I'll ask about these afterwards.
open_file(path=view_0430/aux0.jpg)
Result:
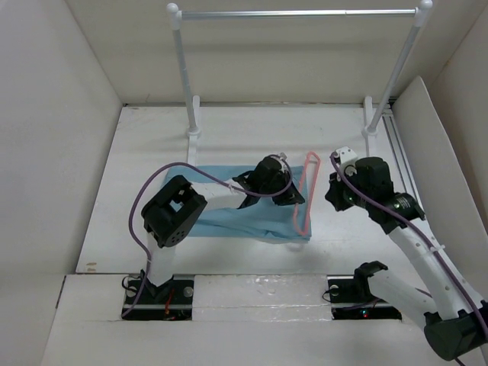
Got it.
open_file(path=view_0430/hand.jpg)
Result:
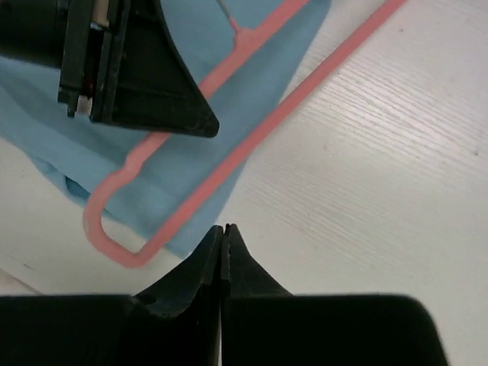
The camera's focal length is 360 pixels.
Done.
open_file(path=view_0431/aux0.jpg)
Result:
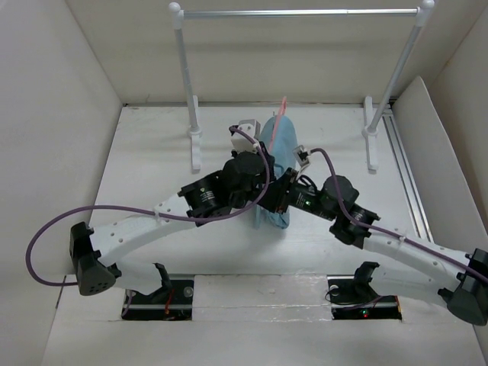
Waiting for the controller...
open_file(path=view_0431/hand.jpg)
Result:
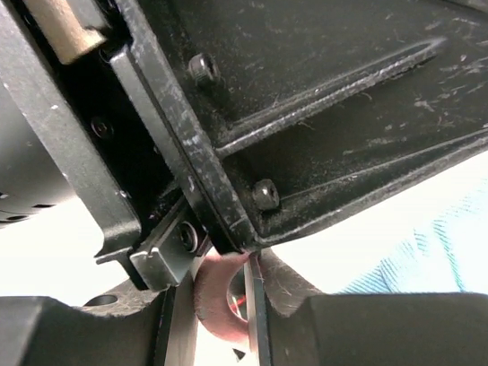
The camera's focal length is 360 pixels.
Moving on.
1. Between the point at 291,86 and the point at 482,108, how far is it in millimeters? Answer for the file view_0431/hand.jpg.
40 millimeters
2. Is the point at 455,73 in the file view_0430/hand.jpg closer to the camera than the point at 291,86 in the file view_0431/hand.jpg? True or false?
false
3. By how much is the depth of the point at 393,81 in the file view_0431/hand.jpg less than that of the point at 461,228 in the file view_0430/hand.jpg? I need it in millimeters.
233 millimeters
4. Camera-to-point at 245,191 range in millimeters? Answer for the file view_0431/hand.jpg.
82 millimeters
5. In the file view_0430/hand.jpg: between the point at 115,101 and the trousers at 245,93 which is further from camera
the trousers at 245,93
